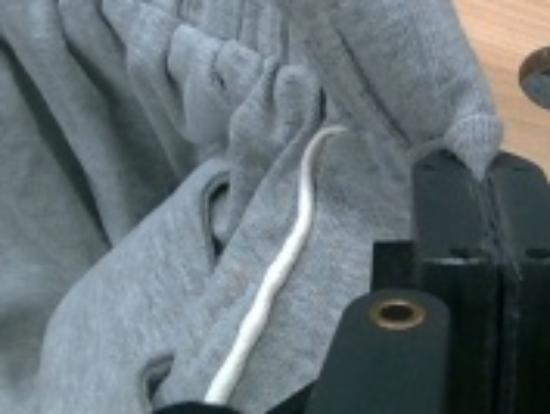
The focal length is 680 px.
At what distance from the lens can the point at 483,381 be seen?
2.99 inches

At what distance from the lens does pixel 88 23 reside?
0.21 m

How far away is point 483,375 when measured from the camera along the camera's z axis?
0.248 feet

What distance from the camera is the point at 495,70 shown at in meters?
0.33

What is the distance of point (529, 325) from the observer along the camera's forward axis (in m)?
0.07
